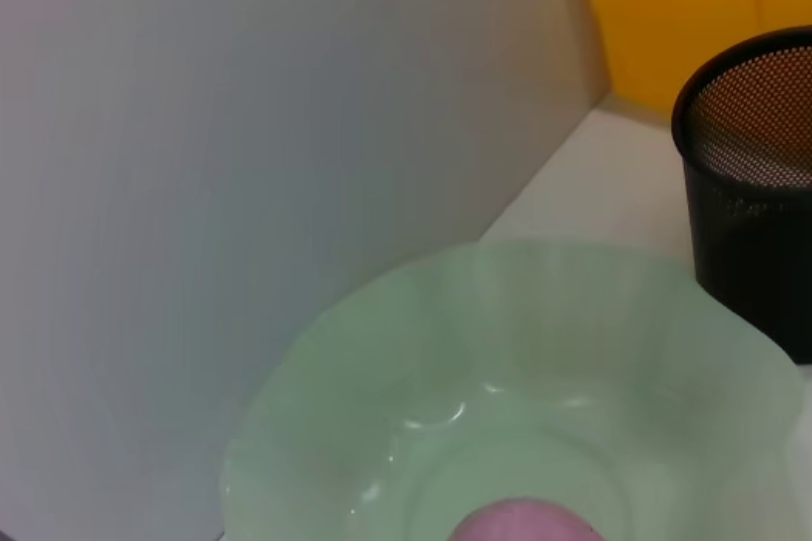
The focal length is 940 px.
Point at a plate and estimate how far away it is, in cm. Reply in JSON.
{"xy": [300, 481], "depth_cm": 40.0}
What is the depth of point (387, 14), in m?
0.378
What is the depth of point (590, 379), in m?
0.402
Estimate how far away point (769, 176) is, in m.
0.380
